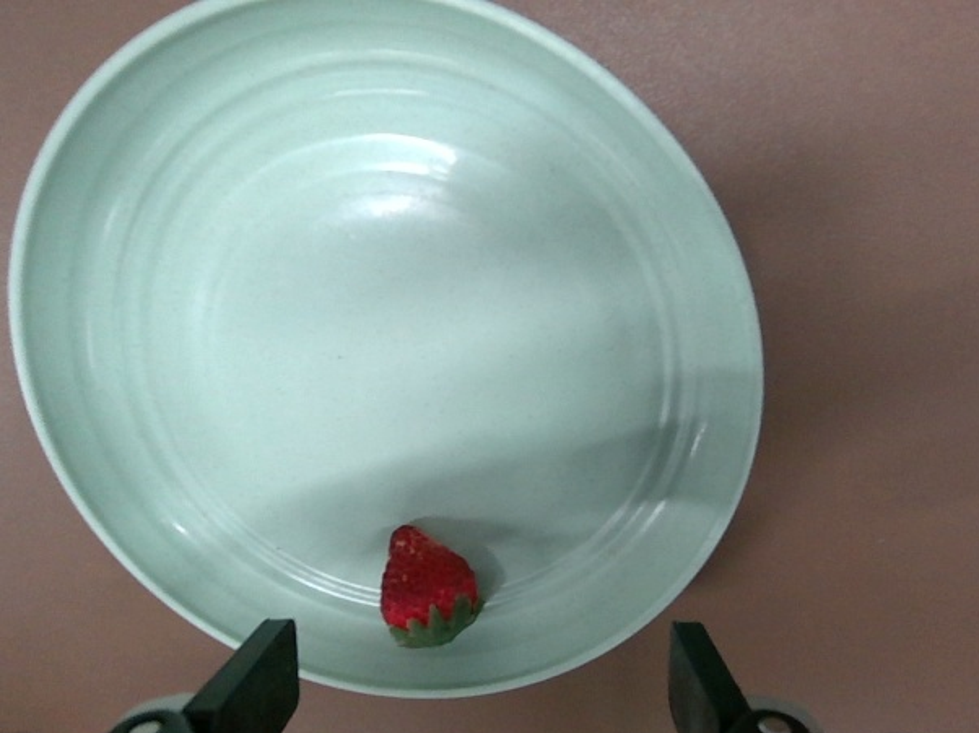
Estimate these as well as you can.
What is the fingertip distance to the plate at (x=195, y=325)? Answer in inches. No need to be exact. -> Roughly 5 in.
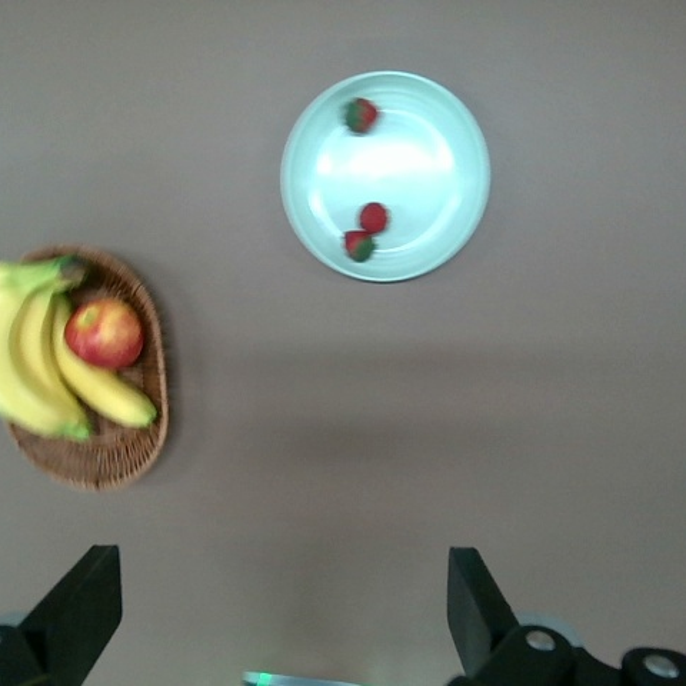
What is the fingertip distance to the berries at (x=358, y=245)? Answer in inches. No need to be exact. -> Roughly 17 in.
